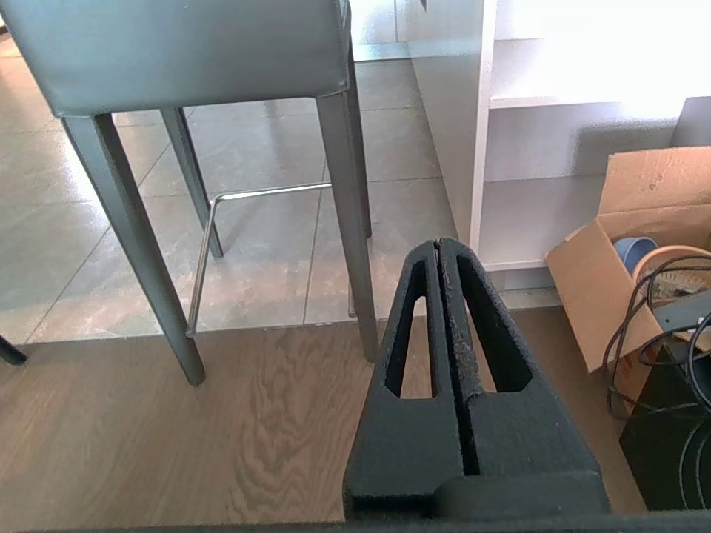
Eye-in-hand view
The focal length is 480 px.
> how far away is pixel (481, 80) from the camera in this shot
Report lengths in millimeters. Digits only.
721
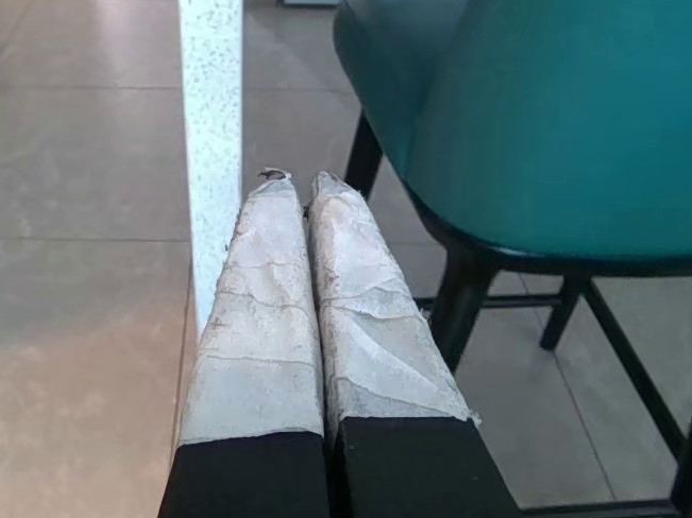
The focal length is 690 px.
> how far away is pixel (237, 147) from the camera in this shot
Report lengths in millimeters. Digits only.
496
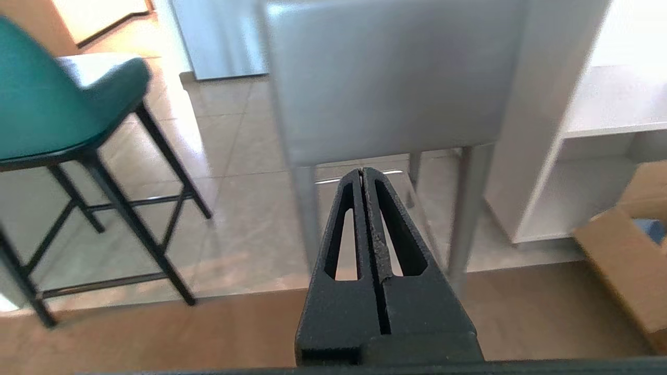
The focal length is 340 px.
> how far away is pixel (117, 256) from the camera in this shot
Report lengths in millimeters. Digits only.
1153
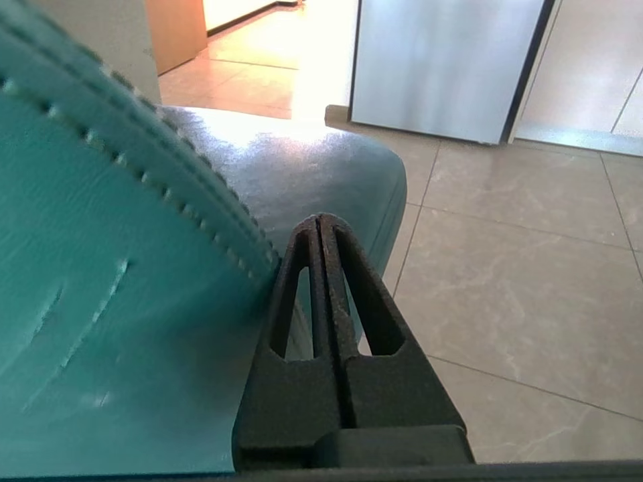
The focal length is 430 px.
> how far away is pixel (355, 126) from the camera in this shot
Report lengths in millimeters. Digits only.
1919
